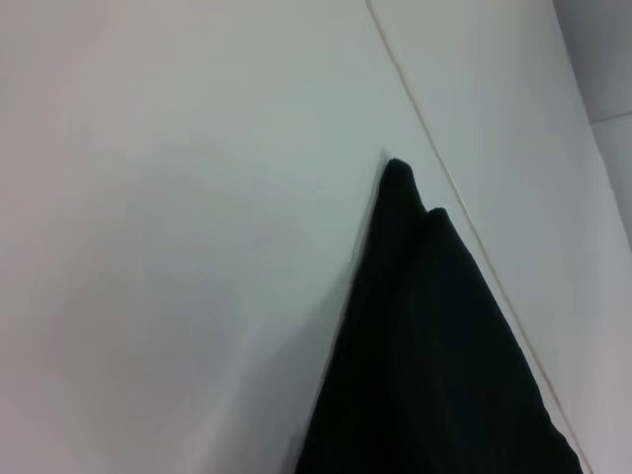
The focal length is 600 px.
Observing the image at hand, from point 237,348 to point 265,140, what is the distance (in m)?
0.073

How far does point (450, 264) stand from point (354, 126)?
0.082 metres

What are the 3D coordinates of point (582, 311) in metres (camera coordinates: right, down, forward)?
(0.269, 0.070, 0.598)

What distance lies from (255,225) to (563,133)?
59.1cm

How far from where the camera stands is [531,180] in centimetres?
52.3

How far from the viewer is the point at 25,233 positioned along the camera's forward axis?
12.8 cm

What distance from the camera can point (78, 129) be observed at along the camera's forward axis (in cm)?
14.4

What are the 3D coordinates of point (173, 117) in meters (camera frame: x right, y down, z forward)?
(-0.039, -0.035, 0.172)

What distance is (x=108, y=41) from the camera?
0.513 feet

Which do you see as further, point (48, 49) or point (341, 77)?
point (341, 77)

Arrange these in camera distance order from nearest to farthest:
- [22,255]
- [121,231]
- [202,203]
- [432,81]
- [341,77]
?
[22,255] < [121,231] < [202,203] < [341,77] < [432,81]

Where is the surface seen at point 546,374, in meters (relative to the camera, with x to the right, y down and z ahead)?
(0.178, 0.101, 0.454)

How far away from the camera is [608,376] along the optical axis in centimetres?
65.3

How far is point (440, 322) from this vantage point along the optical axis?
275mm

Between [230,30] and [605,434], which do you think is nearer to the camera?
[230,30]

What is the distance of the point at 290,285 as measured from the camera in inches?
8.06

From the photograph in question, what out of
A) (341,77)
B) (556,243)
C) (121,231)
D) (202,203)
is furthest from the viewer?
(556,243)

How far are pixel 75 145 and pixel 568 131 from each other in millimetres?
684

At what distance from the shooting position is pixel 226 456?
16.6 centimetres

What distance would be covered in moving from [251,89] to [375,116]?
96mm

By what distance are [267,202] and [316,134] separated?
1.92 inches

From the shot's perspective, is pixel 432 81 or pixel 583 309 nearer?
pixel 432 81

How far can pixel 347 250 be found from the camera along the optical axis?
0.793 feet
